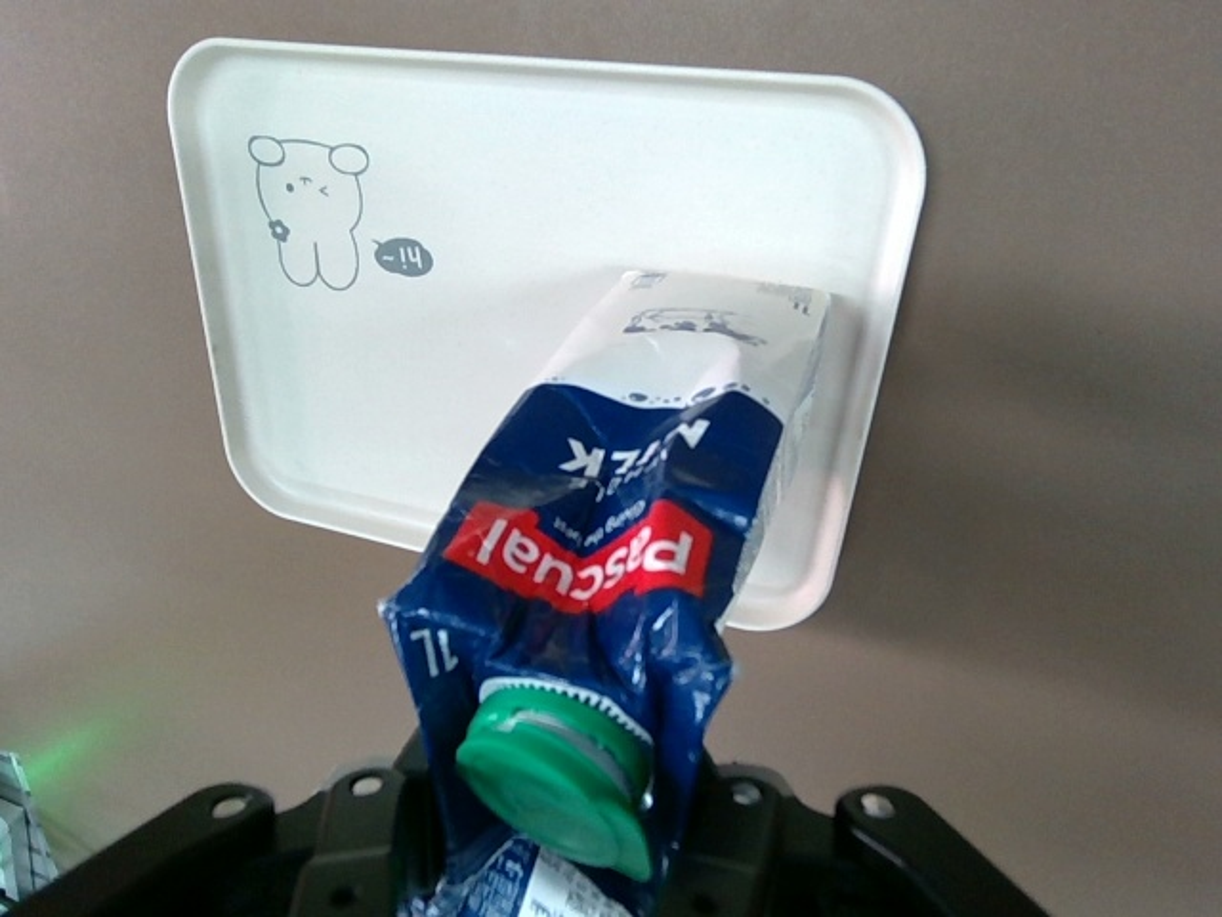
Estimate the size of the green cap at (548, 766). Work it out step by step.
True span ≈ 2.9 cm
Edges: (471, 728), (636, 811)
Apparent span = √((636 − 471)² + (811 − 728)²) = 185 px
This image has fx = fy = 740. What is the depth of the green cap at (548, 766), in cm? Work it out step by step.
Distance from the camera = focal length × true span ÷ apparent span = 740 × 2.9 ÷ 185 = 11.6 cm
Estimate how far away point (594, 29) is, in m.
0.26
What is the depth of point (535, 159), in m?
0.29
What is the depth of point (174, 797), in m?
0.56
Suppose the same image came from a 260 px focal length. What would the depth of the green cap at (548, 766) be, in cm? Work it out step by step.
Distance from the camera = focal length × true span ÷ apparent span = 260 × 2.9 ÷ 185 = 4.1 cm
